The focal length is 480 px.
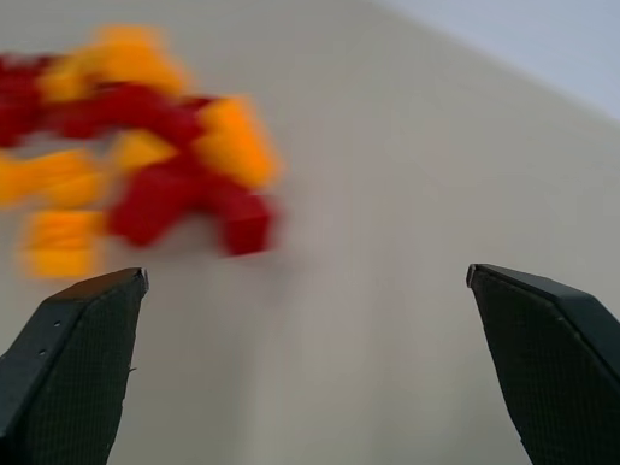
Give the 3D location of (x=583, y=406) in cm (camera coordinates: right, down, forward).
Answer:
(3.9, 2.5, 6.7)

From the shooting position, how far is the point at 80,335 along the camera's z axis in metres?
0.068

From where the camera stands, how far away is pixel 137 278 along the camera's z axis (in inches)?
3.75

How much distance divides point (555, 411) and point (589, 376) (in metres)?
0.010

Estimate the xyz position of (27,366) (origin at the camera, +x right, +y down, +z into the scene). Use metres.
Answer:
(-0.037, 0.018, 0.060)

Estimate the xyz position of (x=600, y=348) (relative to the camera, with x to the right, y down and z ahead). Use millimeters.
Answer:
(40, 16, 66)

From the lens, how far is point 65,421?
6.2 centimetres

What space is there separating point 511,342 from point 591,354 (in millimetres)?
21

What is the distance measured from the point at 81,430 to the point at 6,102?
0.309 m

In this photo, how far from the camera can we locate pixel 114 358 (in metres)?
0.081

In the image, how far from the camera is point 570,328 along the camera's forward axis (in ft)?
0.232

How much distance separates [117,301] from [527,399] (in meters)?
0.073

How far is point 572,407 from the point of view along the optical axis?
0.228ft

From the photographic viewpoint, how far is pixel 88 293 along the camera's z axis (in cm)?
7.6

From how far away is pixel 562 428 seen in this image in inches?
2.82

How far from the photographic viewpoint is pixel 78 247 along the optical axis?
244 mm
